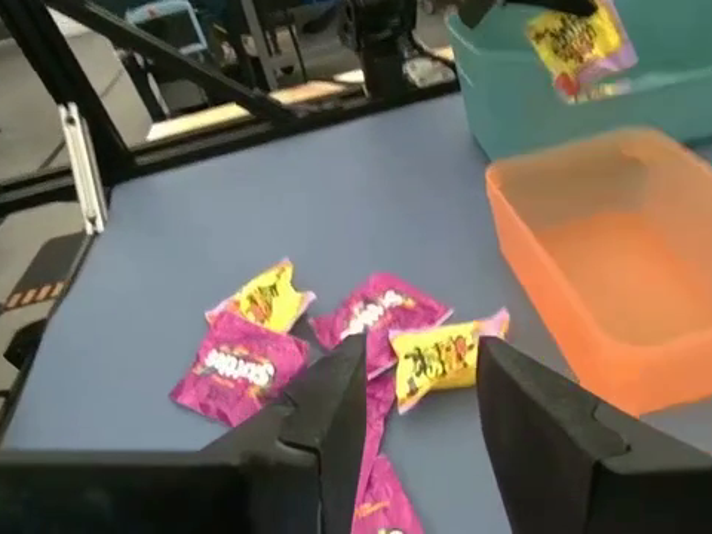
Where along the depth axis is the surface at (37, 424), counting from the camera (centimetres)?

34.2

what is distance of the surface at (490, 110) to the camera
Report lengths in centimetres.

40.7

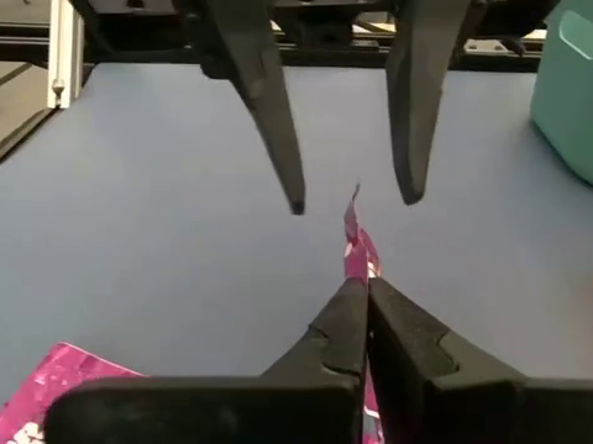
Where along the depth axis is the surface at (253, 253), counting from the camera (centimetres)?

23.0

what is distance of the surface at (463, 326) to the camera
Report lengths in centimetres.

19.0

